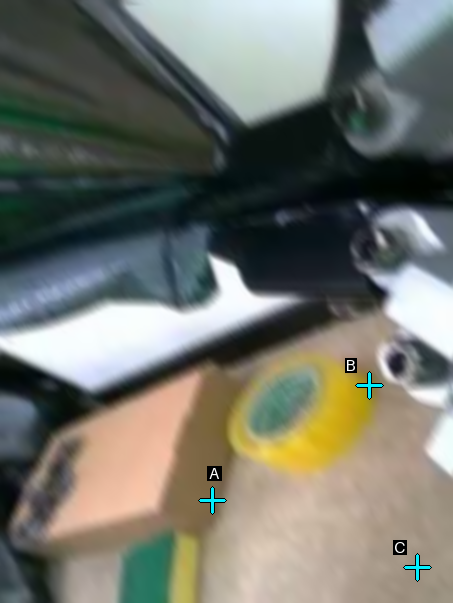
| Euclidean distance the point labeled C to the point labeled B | 0.19 metres |
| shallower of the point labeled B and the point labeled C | The point labeled C |
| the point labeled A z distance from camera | 0.61 metres |
